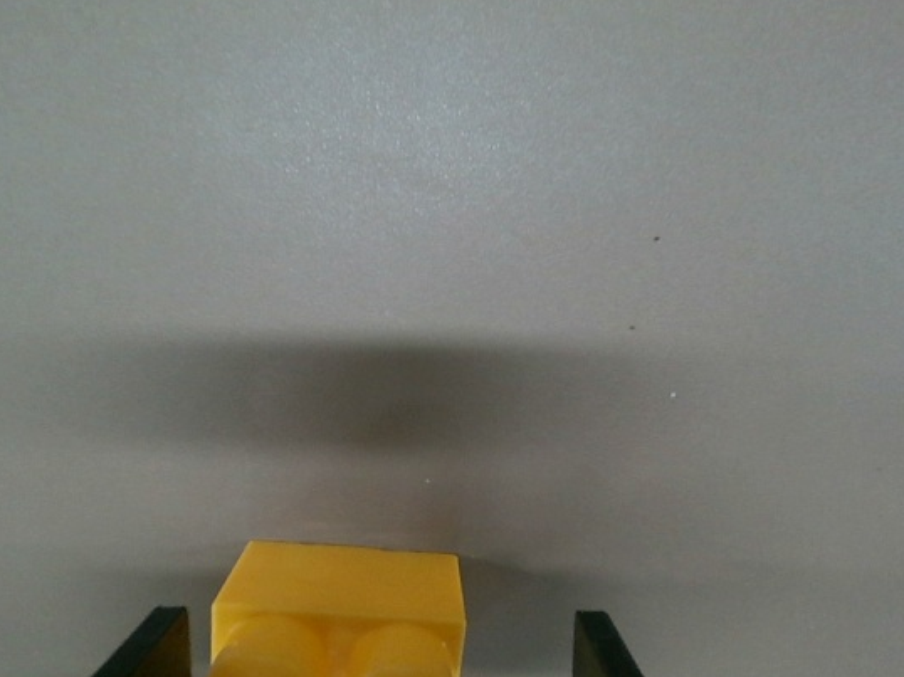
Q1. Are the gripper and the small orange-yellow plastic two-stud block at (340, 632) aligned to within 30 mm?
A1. yes

